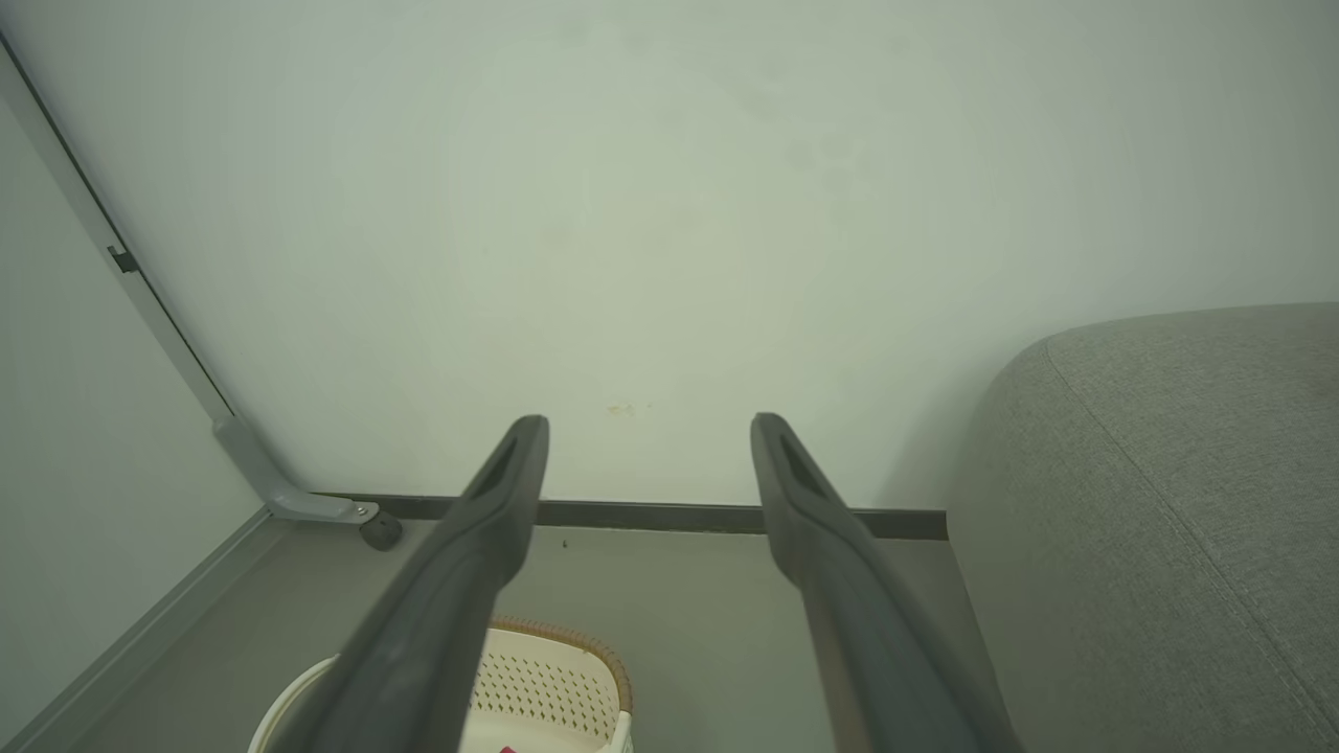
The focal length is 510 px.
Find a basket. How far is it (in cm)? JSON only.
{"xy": [550, 699], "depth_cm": 50.1}
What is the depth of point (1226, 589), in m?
0.21
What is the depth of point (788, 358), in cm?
54.2
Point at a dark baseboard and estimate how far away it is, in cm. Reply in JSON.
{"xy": [639, 516], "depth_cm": 71.7}
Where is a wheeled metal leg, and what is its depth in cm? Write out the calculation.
Pixel: (299, 505)
Opposite edges: (220, 444), (389, 549)
Span in pixels = √((389 - 220)² + (549 - 444)²) = 199 px
Real span ≈ 29.3 cm
Distance = focal length · real span / span in pixels = 510 · 29.3 / 199 = 75.1 cm
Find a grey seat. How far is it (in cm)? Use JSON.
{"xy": [1145, 503], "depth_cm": 26.2}
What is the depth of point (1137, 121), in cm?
36.4
